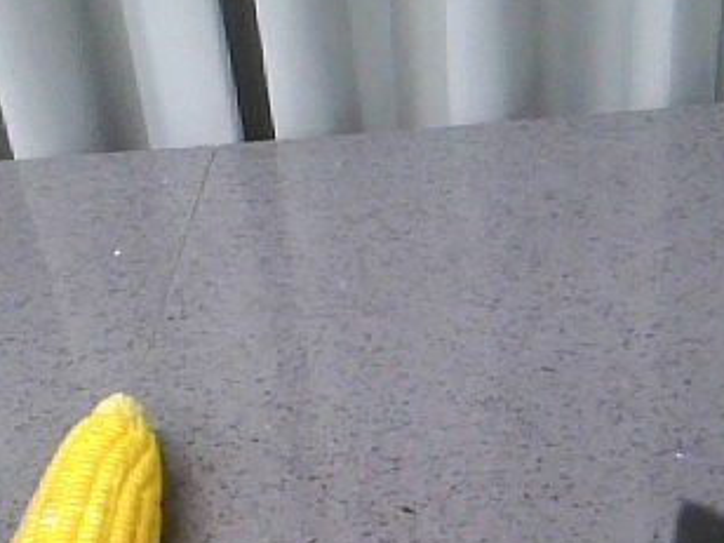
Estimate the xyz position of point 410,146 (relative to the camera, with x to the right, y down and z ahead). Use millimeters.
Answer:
(30, -77, 721)

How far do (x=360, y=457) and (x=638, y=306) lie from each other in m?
0.162

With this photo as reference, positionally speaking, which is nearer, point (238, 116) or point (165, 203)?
point (165, 203)

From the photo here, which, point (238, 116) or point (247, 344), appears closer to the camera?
point (247, 344)

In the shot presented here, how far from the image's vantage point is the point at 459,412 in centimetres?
48.4

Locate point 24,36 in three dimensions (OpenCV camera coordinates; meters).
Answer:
(-0.213, -0.148, 0.736)

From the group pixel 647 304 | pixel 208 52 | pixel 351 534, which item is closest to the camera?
pixel 351 534

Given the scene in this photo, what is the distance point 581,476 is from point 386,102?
375 mm

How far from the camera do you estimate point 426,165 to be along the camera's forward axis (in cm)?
69.6

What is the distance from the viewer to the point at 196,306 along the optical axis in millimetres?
580

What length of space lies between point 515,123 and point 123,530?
437mm

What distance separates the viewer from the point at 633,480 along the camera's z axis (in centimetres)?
43.8

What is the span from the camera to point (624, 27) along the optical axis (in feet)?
2.358

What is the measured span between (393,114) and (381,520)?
0.387m

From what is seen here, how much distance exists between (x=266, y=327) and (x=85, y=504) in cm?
18.6

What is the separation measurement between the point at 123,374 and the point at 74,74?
29.9 cm

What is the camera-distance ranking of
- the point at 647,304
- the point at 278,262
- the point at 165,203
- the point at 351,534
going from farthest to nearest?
the point at 165,203 > the point at 278,262 > the point at 647,304 > the point at 351,534

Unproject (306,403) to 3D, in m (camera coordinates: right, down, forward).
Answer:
(-0.024, 0.057, 0.501)

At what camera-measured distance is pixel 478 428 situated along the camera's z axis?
1.554 ft

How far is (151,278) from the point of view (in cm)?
60.8

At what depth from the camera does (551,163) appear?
68.3 centimetres

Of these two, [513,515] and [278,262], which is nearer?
[513,515]

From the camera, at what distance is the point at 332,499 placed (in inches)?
17.48
